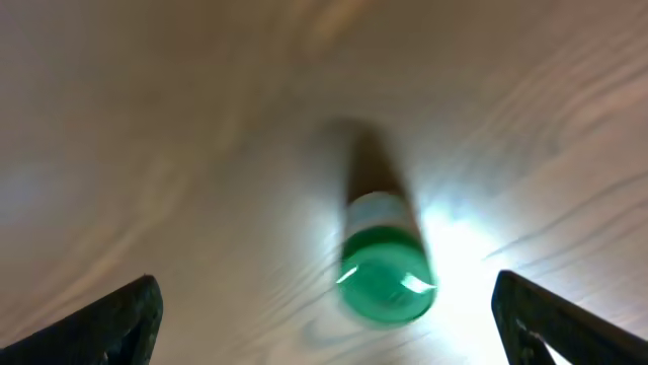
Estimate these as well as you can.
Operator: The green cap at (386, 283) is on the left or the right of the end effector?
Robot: right
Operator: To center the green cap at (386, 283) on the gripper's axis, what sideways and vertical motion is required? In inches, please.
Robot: right: 1.5 inches, down: 2.5 inches
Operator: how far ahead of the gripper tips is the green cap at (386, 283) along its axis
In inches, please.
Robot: 3.1 inches
